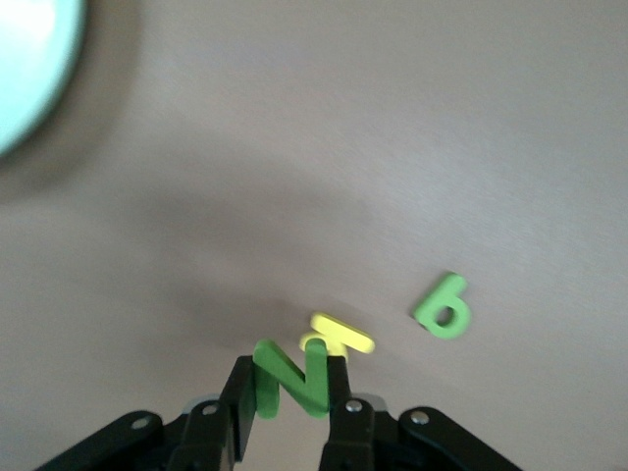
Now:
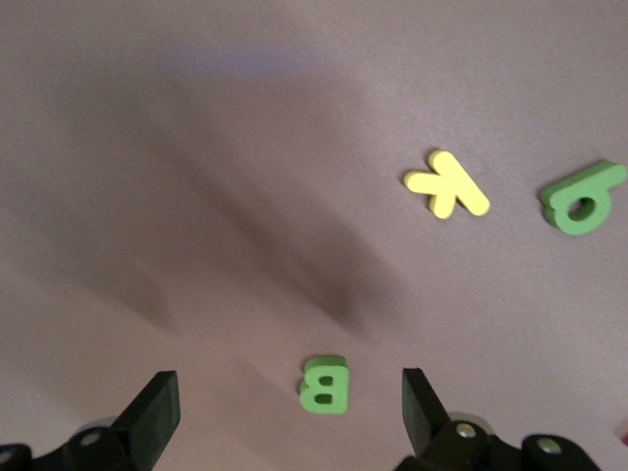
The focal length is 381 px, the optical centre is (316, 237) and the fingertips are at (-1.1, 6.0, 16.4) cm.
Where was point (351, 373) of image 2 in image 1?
out of view
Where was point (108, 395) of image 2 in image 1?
out of view
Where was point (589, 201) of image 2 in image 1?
[450, 307]
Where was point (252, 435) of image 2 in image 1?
out of view
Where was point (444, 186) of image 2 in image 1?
[329, 341]
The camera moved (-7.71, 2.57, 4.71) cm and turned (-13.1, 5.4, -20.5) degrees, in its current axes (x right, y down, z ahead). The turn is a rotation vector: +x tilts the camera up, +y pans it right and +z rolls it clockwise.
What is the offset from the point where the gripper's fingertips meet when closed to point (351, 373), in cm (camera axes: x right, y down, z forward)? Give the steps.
Same point in image 1: out of view, so can't triangulate
Estimated depth ≈ 20.0 cm
Right of the camera = (x − centre x) × depth / focal length = (351 − 316) × 20.0 / 381 = 1.8 cm
Down from the camera = (y − centre y) × depth / focal length = (373 − 237) × 20.0 / 381 = 7.1 cm
Offset = (right, down, depth) − fingertips = (1.8, 7.1, 20.0) − (-1.1, 6.0, 16.4) = (2.9, 1.1, 3.6) cm
Between the fingers? no
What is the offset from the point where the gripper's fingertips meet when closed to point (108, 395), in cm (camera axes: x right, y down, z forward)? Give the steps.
Same point in image 1: out of view, so can't triangulate
Estimated depth ≈ 20.7 cm
Right of the camera ≈ -11.4 cm
Down from the camera ≈ 8.7 cm
Offset = (right, down, depth) − fingertips = (-11.4, 8.7, 20.7) − (-1.1, 6.0, 16.4) = (-10.3, 2.7, 4.3) cm
Between the fingers? no
